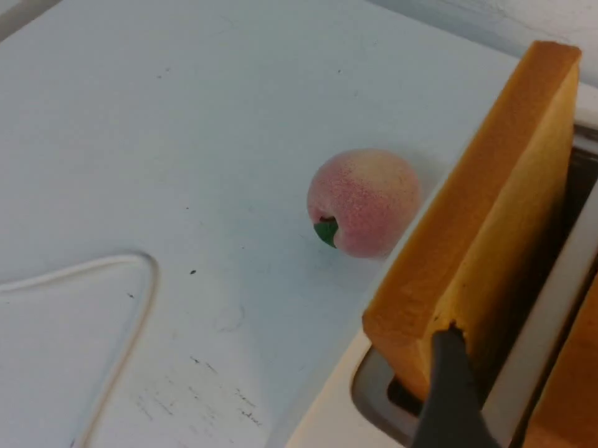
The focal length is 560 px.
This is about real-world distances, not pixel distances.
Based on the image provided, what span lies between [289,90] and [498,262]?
41.9cm

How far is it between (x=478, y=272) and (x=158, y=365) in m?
0.307

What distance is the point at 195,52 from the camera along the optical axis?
616 mm

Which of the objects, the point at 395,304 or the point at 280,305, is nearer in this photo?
the point at 395,304

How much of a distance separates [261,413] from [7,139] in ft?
1.333

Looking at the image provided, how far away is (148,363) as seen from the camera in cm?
40.4

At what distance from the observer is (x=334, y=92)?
0.532 metres

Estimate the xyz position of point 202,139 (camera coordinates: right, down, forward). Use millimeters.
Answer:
(-89, -78, 533)

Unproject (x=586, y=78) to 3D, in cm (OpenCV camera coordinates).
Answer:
(25.1, -12.8, 47.9)

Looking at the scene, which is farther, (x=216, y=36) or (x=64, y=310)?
(x=216, y=36)

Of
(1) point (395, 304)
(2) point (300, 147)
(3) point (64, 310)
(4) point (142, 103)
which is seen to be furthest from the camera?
(4) point (142, 103)

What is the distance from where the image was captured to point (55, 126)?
590 millimetres

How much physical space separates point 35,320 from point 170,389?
0.135m

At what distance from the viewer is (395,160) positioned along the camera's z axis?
0.413 meters

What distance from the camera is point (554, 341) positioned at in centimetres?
17.4

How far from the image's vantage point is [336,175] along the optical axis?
403 millimetres

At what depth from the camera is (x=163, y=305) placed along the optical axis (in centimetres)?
43.1

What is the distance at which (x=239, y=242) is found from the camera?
451 millimetres

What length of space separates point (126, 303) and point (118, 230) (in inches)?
2.95

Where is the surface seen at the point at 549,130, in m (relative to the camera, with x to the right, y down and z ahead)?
(0.073, -0.028, 0.161)

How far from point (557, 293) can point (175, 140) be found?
0.419m

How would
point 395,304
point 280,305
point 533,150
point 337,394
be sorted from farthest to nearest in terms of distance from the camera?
point 280,305, point 337,394, point 533,150, point 395,304

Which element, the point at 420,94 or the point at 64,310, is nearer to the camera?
the point at 64,310
